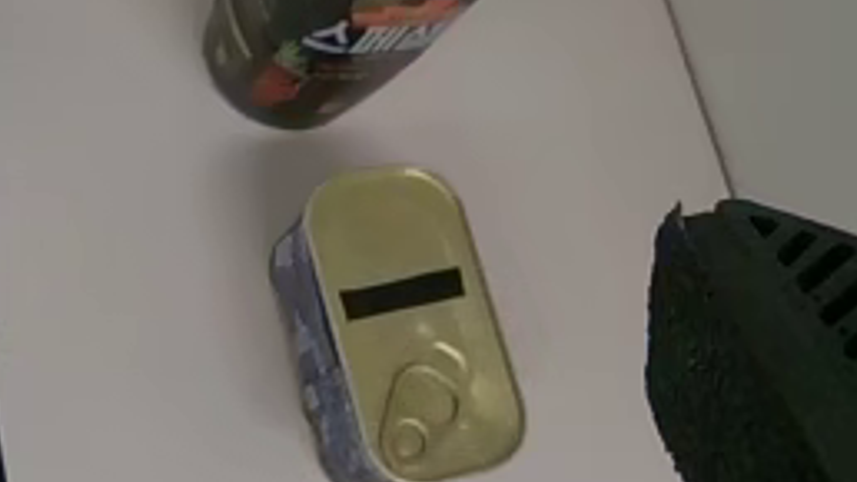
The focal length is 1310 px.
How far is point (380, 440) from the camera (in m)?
0.392
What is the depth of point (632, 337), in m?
0.490
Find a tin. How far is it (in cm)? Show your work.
Location: (396, 330)
Edge pixels: (294, 358), (488, 300)
Apparent size = sqrt((488 - 294)^2 + (358 - 300)^2) = 202 px
True size ≈ 6.5 cm
Distance = focal length * true size / apparent size = 1310 * 6.5 / 202 = 42.2 cm
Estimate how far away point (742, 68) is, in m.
0.525
